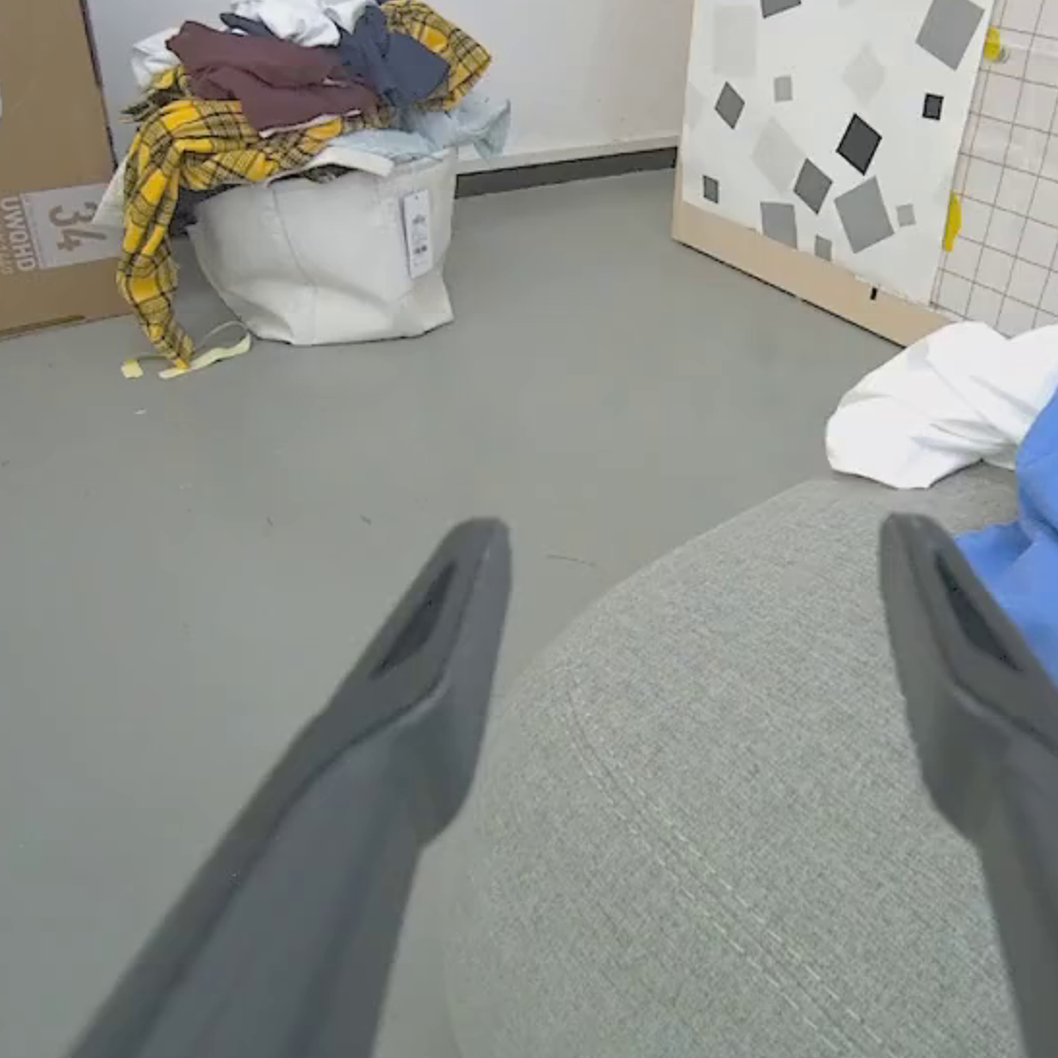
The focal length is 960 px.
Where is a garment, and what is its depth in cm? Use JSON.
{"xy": [285, 82], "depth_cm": 110.8}
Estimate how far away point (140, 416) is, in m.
1.17
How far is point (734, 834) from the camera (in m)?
0.28
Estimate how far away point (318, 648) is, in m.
0.85
